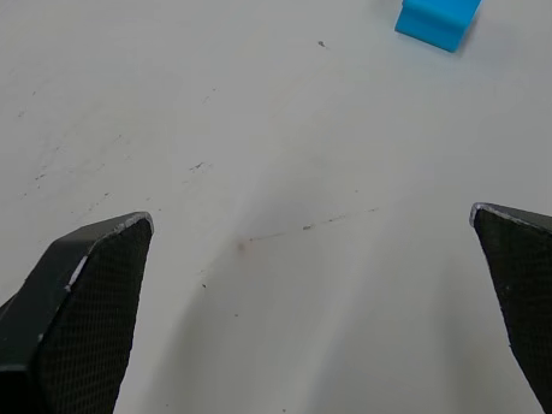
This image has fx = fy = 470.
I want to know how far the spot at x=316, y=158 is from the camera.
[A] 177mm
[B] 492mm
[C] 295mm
A

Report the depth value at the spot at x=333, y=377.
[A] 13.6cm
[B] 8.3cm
A

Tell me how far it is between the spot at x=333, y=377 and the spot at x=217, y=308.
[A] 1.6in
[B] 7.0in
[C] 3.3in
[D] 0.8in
A

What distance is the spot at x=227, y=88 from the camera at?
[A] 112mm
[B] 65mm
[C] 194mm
C

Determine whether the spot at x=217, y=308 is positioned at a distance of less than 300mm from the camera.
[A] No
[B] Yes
B

